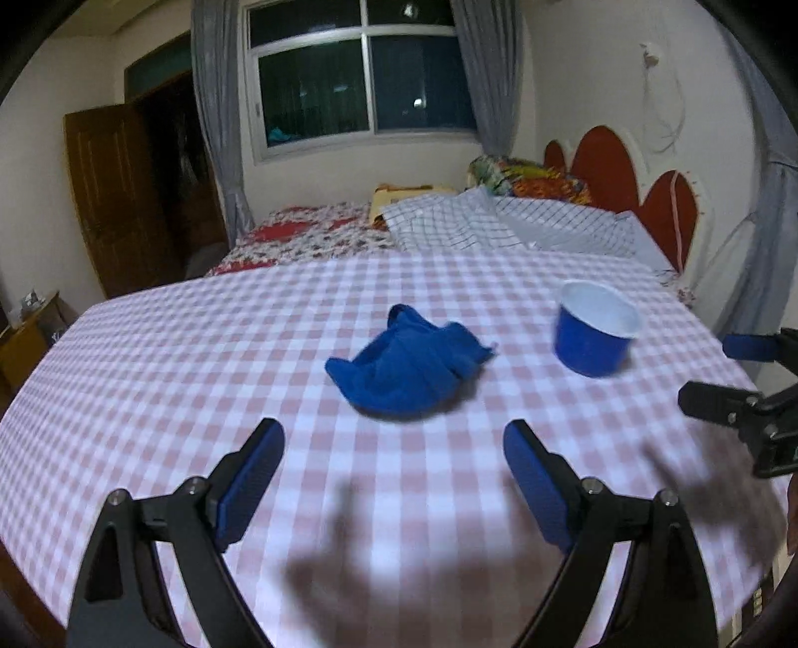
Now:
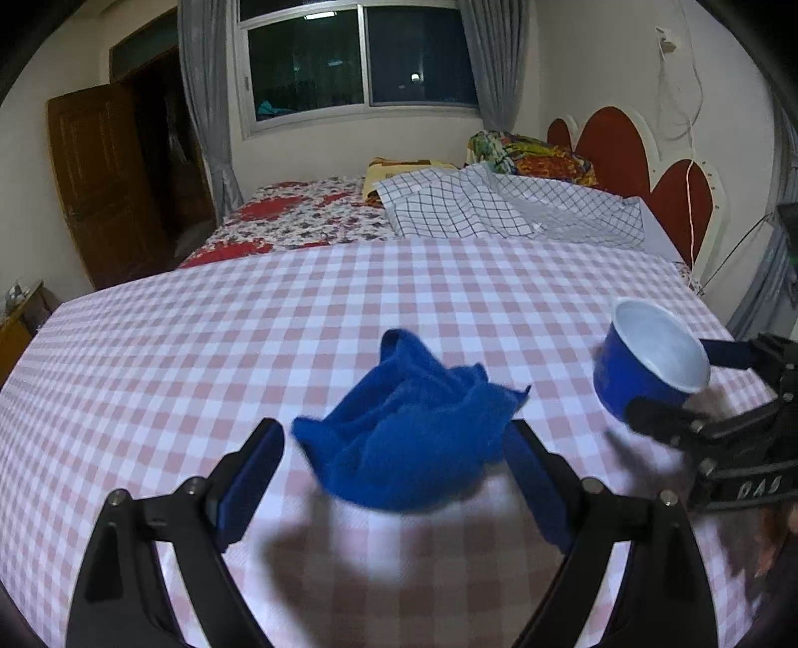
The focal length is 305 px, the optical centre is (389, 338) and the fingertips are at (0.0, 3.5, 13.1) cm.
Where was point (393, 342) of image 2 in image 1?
[396, 315]
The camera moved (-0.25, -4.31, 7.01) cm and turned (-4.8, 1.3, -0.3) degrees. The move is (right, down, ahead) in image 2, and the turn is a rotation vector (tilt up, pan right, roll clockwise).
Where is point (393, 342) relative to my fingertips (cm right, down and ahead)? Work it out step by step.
Match in image 1: (396, 315)
Lens distortion: small
Corrected for the turn = (396, 315) rotated by (4.8, -1.3, 0.3) degrees = (389, 289)
Parallax in y = 289 - 342 = -53 px
Pixels from centre = 289 - 338 = -49 px
Depth = (focal length * move down - pixels from centre * move ahead) / parallax = (305 * (-4.31) - (-49) * 7.01) / (-53) = (-1314.55 - (-343.49)) / (-53) = -971.06 / (-53) = 18.3 cm
Right of the camera = (x - centre x) * depth / focal length = (393 - 389) * 18.3 / 305 = 0.2 cm
Down from the camera = (y - centre y) * depth / focal length = (342 - 338) * 18.3 / 305 = 0.2 cm
Offset = (right, down, depth) - fingertips = (0.2, 0.2, 18.3) - (0.0, 3.5, 13.1) = (0.2, -3.3, 5.2) cm
Would closing now pinch that exact spot? no
